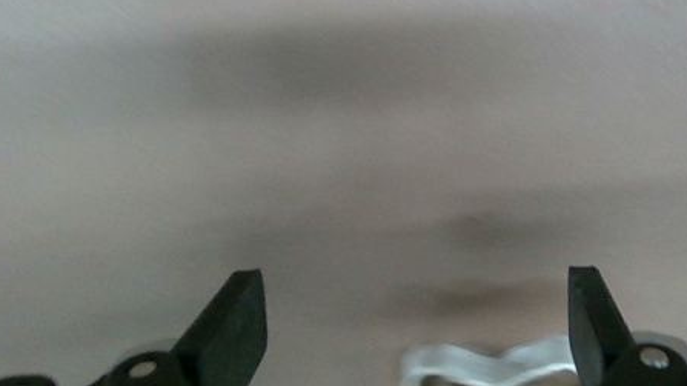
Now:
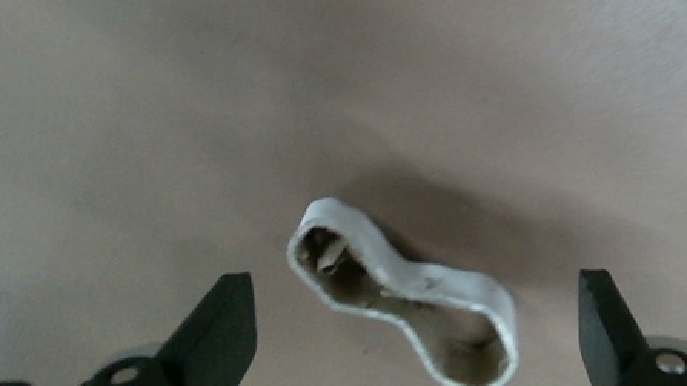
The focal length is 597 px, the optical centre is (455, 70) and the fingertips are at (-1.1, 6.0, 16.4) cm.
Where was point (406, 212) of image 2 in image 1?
[478, 319]
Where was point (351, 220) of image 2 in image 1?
[441, 357]
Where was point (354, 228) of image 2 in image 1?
[445, 362]
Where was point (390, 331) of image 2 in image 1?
out of view
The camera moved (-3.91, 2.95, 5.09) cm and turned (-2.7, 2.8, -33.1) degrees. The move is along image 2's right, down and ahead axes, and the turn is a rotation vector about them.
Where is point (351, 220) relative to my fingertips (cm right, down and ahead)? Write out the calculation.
Match in image 1: (441, 357)
Lens distortion: small
Corrected for the turn = (441, 357) rotated by (2.7, -2.8, 33.1) degrees = (269, 266)
Parallax in x = 269 - 351 = -82 px
Pixels from centre = 269 - 455 = -186 px
Depth = (focal length * move right - pixels from centre * move ahead) / parallax = (597 * (-3.91) - (-186) * 5.09) / (-82) = (-2334.27 - (-946.74)) / (-82) = -1387.53 / (-82) = 16.9 cm
Right of the camera = (x - centre x) * depth / focal length = (351 - 455) * 16.9 / 597 = -2.9 cm
Down from the camera = (y - centre y) * depth / focal length = (220 - 70) * 16.9 / 597 = 4.2 cm
Offset = (right, down, depth) - fingertips = (-2.9, 4.2, 16.9) - (-1.1, 6.0, 16.4) = (-1.8, -1.8, 0.5) cm
Is that point where the fingertips would close? maybe
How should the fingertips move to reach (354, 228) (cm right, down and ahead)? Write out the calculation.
Match in image 1: (445, 362)
Lens distortion: small
Corrected for the turn = (445, 362) rotated by (2.7, -2.8, 33.1) degrees = (270, 272)
Parallax in x = 270 - 354 = -84 px
Pixels from centre = 270 - 455 = -185 px
Depth = (focal length * move right - pixels from centre * move ahead) / parallax = (597 * (-3.91) - (-185) * 5.09) / (-84) = (-2334.27 - (-941.65)) / (-84) = -1392.62 / (-84) = 16.6 cm
Right of the camera = (x - centre x) * depth / focal length = (354 - 455) * 16.6 / 597 = -2.8 cm
Down from the camera = (y - centre y) * depth / focal length = (228 - 70) * 16.6 / 597 = 4.4 cm
Offset = (right, down, depth) - fingertips = (-2.8, 4.4, 16.6) - (-1.1, 6.0, 16.4) = (-1.7, -1.6, 0.2) cm
Is that point where the fingertips would close? maybe
